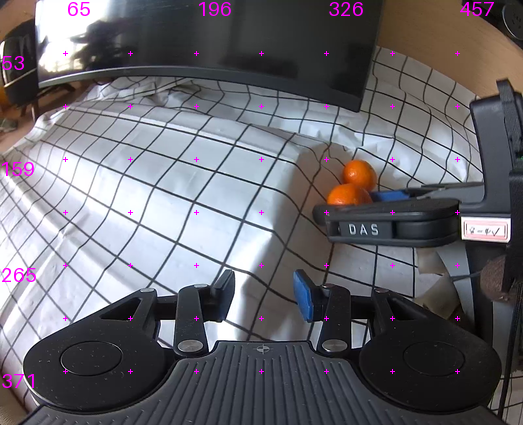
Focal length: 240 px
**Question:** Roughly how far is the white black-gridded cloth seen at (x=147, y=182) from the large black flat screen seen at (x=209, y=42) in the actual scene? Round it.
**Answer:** Approximately 19 cm

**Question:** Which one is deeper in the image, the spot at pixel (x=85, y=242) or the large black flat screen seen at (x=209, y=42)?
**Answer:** The large black flat screen seen at (x=209, y=42)

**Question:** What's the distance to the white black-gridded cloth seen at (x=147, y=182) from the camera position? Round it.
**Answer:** Approximately 22 cm

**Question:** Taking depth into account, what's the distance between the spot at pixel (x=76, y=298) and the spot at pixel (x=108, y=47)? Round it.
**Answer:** Approximately 39 cm

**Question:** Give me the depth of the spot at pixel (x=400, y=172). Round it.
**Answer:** Approximately 30 cm

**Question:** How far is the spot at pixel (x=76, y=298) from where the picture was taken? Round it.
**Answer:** Approximately 16 cm

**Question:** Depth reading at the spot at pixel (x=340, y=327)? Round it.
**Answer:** Approximately 7 cm

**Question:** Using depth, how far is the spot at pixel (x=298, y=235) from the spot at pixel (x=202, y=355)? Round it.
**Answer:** Approximately 16 cm

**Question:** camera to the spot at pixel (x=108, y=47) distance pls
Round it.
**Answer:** Approximately 28 cm

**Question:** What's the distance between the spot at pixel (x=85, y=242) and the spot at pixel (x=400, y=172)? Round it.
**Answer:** Approximately 39 cm

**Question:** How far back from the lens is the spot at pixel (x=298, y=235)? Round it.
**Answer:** Approximately 21 cm

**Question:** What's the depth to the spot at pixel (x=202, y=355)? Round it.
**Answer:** Approximately 6 cm

